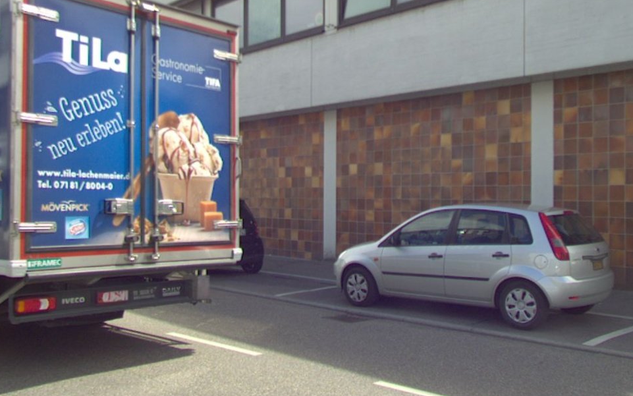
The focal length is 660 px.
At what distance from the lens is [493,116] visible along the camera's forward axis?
12.0 meters

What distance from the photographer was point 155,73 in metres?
4.93

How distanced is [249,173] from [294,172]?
566 mm

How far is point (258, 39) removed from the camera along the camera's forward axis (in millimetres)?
5809

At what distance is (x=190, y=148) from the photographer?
516 centimetres

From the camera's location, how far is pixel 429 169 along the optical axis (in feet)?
42.8

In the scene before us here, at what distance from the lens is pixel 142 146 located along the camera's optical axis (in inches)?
190

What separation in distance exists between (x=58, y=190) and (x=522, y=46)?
858 centimetres

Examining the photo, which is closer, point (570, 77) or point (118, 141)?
point (118, 141)

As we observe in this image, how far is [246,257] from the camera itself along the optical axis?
573cm

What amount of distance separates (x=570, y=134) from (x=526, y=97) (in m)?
1.03

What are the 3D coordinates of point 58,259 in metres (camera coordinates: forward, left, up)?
(4.38, 1.74, -0.40)

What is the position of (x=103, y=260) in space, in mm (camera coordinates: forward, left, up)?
(4568, 1496, -424)

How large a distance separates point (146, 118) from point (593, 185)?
8131 mm

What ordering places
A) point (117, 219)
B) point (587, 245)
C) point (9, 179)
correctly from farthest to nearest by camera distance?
point (587, 245), point (9, 179), point (117, 219)

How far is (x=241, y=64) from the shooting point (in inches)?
222

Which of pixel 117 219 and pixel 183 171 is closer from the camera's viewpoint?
pixel 117 219

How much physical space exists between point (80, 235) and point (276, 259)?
6.25 feet

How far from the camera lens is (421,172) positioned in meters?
13.2

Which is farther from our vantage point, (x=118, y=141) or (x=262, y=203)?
(x=262, y=203)

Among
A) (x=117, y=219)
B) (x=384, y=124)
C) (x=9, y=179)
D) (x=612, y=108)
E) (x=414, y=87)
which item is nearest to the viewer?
(x=117, y=219)

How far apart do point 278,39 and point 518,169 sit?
272 inches

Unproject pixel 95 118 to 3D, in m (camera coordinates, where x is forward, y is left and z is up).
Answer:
(4.47, 1.52, 0.53)
